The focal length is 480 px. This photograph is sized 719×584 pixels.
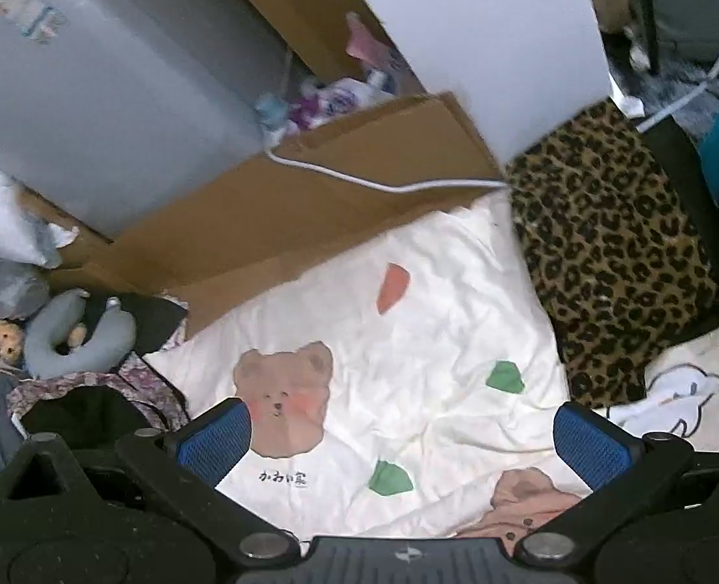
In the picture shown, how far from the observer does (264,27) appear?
86.1 centimetres

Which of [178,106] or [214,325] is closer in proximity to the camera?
[178,106]

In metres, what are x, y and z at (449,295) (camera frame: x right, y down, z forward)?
(0.126, 0.005, 0.677)

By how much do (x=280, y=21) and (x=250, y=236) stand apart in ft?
1.355

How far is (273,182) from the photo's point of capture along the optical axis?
29.28 inches

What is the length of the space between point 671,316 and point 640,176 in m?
0.176

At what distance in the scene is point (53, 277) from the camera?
3.204 ft

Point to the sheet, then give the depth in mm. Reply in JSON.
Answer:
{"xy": [416, 332], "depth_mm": 683}

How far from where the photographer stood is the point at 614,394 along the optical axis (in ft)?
1.578

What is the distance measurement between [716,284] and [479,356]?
0.314m

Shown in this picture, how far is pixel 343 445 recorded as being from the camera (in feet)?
2.219

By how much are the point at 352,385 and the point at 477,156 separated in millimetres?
375

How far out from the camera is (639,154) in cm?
50.8

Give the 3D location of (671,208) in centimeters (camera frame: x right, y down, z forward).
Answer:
(36.2, -10.0, 48.0)

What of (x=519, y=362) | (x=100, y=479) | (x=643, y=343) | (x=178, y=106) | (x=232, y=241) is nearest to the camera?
(x=100, y=479)

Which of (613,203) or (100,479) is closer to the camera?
(100,479)

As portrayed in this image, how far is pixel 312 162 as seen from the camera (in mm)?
674

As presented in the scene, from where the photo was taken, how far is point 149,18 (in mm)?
608
